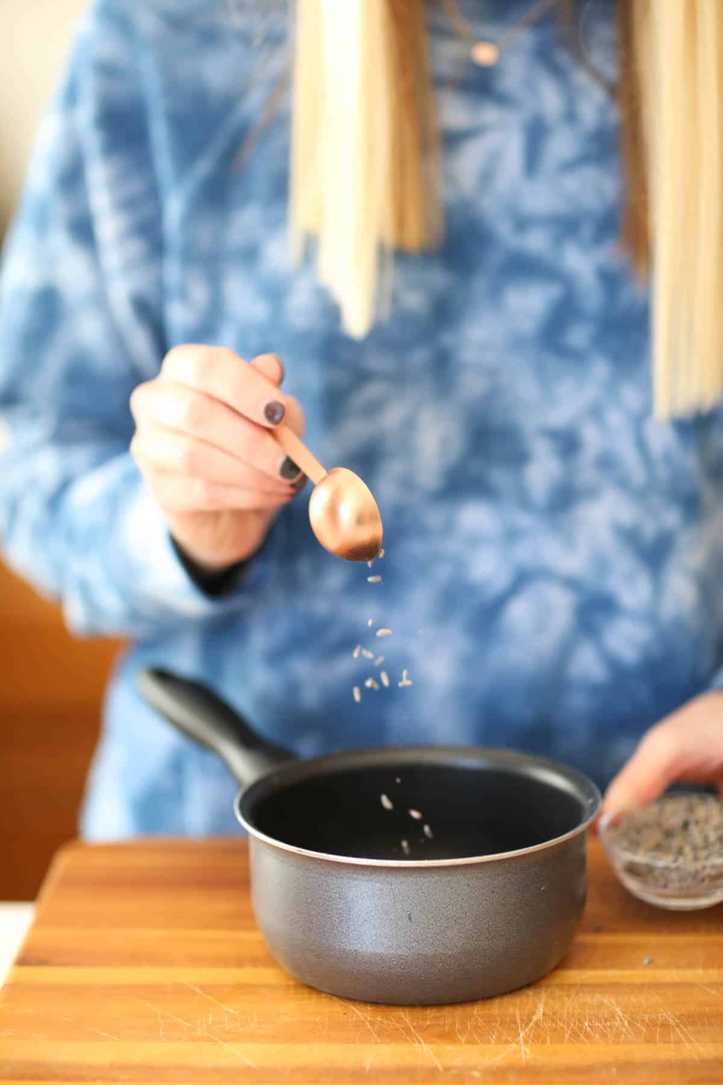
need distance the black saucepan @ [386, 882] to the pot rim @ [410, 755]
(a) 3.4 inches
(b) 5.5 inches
b
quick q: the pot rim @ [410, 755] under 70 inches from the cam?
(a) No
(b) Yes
b
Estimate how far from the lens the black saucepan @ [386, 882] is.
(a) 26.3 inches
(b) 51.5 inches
a
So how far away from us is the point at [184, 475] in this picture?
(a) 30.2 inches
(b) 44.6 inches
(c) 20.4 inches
a
